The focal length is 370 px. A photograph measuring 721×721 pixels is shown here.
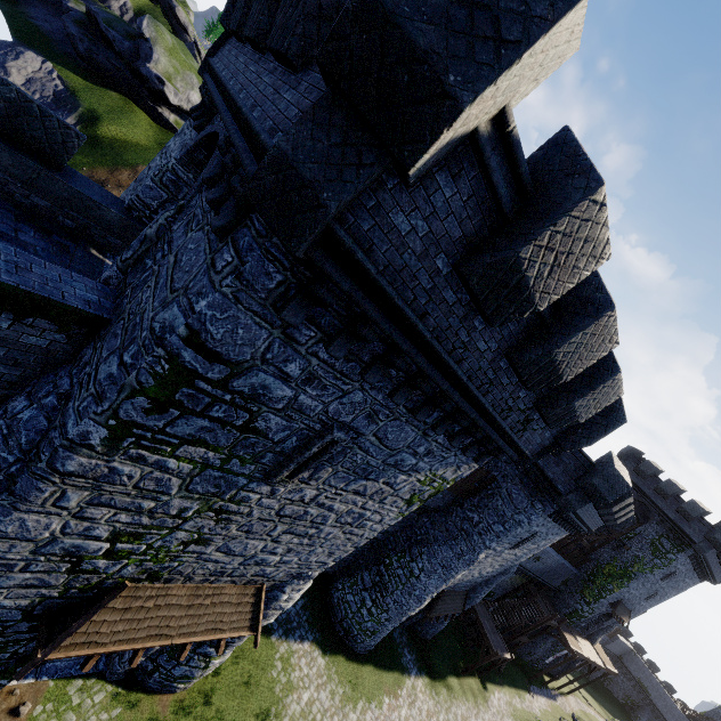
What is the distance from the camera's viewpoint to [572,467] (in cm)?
1834

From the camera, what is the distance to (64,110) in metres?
33.0

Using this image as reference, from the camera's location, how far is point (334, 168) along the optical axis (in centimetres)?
355

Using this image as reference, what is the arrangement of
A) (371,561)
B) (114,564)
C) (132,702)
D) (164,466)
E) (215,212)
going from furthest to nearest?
1. (371,561)
2. (132,702)
3. (114,564)
4. (164,466)
5. (215,212)

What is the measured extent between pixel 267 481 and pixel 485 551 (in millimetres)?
16680

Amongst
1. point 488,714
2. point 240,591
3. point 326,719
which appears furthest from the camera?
point 488,714

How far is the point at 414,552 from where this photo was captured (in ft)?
68.5

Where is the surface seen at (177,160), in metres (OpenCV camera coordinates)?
(-4.39, -4.80, 8.73)

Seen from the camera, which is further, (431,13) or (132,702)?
(132,702)

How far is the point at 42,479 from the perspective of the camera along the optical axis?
546cm

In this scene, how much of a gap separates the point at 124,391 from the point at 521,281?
5531 millimetres

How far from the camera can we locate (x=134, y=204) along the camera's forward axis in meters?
9.01

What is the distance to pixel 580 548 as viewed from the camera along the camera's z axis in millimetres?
37209

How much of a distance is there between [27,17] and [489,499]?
193 feet

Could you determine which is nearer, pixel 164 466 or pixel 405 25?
pixel 405 25

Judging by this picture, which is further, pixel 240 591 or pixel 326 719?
pixel 326 719

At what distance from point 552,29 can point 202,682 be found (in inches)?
766

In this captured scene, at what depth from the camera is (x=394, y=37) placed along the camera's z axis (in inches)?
119

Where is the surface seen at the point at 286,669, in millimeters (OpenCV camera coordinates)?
(-3347, 14008, 16571)

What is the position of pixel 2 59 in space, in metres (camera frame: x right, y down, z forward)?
(-30.82, -25.91, 31.34)

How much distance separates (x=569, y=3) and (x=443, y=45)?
3.16 ft

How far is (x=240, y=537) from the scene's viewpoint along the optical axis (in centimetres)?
880

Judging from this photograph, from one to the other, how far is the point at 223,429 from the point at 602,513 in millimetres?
22898
